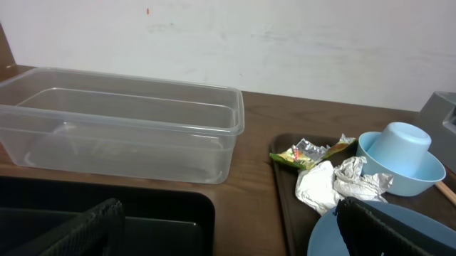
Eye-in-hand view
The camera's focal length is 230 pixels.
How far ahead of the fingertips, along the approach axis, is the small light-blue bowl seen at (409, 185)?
About 18.2 cm
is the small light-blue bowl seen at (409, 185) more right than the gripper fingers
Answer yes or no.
Yes
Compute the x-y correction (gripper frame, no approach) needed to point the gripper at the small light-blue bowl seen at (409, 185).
Right 25.2 cm, down 14.1 cm
